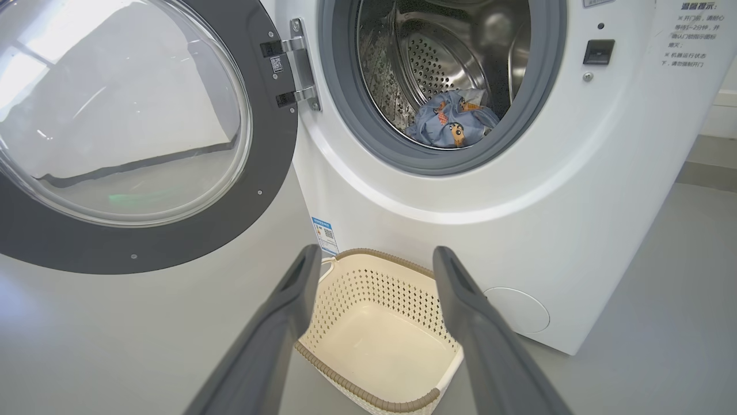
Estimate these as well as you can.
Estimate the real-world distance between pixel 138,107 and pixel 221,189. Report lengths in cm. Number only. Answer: 14.3
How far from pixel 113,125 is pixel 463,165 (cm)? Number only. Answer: 43.2
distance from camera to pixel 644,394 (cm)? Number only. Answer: 38.9
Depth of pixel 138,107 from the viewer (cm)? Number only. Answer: 32.4
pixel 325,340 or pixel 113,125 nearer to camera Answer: pixel 113,125
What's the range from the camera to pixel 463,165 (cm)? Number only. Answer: 38.7
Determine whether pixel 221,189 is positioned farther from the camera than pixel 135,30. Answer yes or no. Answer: yes
